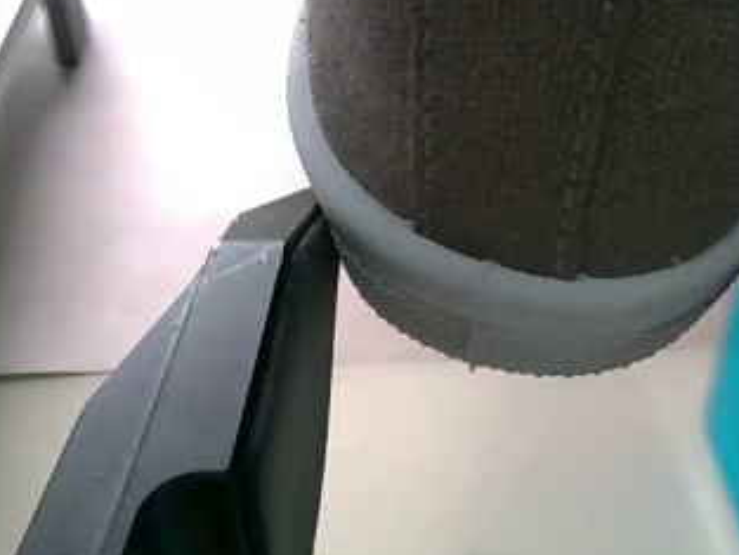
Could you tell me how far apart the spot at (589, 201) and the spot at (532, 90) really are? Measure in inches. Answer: 0.4
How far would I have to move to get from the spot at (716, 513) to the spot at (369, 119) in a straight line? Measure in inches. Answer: 8.9
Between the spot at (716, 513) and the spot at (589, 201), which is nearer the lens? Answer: spot at (589, 201)
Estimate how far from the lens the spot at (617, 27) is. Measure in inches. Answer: 2.3
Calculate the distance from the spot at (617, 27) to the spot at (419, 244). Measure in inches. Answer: 1.1
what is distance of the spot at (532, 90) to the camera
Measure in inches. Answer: 2.5
